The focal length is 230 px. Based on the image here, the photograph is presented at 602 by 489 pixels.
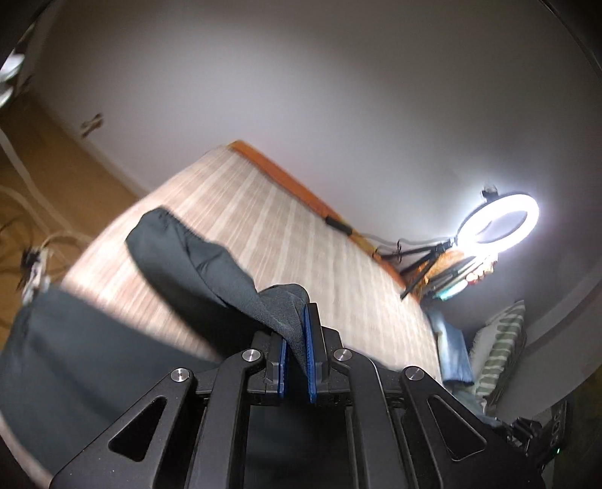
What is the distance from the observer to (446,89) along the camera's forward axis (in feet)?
1.108

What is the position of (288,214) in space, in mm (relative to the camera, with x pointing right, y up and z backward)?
(-21, 50, -387)

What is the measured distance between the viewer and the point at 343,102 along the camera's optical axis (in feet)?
1.313

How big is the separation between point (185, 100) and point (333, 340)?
569mm

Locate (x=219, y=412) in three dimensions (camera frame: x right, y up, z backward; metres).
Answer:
(-0.021, -0.044, -0.046)

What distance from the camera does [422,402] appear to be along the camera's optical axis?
4.8cm

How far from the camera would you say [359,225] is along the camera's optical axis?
55.4 centimetres

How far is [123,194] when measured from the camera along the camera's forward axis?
0.521 m

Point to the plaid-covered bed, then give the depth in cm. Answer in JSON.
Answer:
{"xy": [286, 241], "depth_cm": 33.7}

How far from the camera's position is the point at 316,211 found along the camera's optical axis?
1.551 ft

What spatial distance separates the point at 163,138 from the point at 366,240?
0.581 metres

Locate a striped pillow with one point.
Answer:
[501,350]

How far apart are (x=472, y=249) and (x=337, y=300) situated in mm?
466

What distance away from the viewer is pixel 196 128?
453 mm

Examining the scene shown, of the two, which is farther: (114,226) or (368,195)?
(368,195)

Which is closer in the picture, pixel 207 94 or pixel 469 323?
pixel 207 94

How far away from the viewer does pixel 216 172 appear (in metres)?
0.322

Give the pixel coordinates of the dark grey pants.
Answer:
(196, 263)

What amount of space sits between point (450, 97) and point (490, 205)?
9.70 inches

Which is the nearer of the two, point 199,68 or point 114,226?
point 114,226
